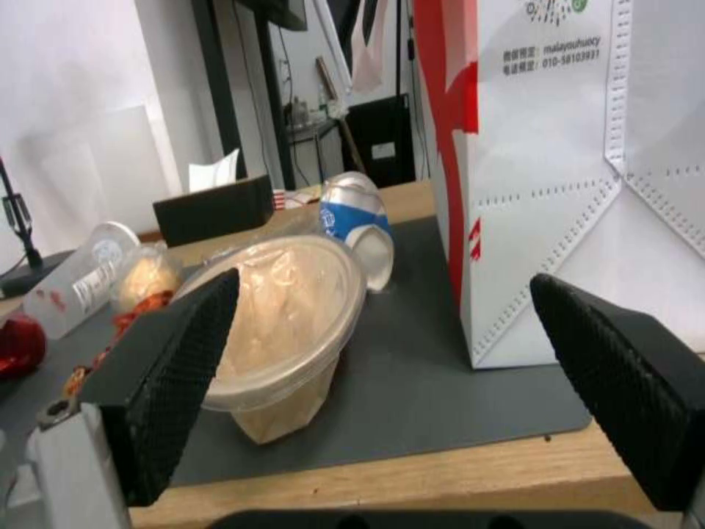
the spot at pixel (15, 210) depth - 0.762 m
sensor-to-spot at pixel (609, 103) distance - 0.203 m
range to the spot at pixel (645, 154) - 0.205 m
distance from the spot at pixel (568, 484) to the spot at pixel (111, 150) - 0.985 m
the spot at pixel (111, 150) distance from viewpoint - 0.830 m
